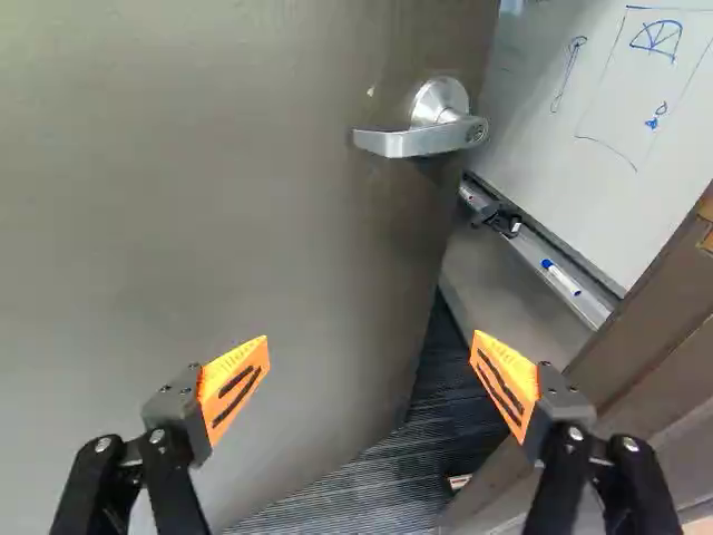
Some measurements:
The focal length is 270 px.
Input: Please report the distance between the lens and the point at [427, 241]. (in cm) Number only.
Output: 43.6
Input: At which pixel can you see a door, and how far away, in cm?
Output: [223, 223], 27.1 cm
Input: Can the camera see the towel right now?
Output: no
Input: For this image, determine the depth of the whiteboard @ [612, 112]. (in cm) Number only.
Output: 50.1
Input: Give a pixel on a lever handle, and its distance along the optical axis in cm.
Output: [429, 135], 24.9 cm
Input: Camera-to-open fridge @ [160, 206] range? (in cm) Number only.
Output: not in view
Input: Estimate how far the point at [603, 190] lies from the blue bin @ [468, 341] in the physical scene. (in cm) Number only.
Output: not visible
